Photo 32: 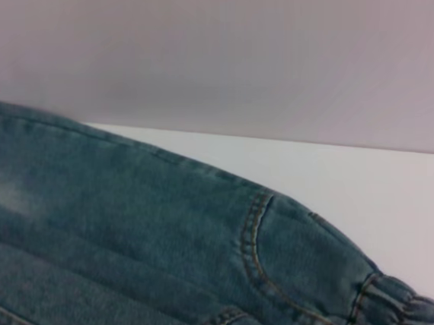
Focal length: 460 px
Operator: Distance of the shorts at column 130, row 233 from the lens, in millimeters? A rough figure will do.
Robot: roughly 365 millimeters
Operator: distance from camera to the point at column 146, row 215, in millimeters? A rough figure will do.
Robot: roughly 374 millimeters
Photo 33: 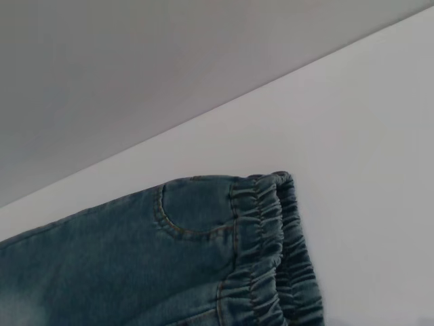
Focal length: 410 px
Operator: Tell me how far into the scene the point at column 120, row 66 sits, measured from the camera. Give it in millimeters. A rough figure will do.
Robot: roughly 421 millimeters
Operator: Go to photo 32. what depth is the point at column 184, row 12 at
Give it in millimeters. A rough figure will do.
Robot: roughly 313 millimeters
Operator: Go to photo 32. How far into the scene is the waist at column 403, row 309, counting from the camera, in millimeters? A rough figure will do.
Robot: roughly 296 millimeters
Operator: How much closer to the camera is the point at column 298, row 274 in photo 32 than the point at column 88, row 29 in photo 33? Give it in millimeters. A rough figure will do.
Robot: 50 millimeters
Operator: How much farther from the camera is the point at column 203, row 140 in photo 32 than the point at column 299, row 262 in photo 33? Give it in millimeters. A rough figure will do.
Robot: 77 millimeters
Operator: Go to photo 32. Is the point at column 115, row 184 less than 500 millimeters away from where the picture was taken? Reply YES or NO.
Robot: YES
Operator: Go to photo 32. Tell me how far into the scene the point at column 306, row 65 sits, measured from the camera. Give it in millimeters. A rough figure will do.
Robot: roughly 336 millimeters
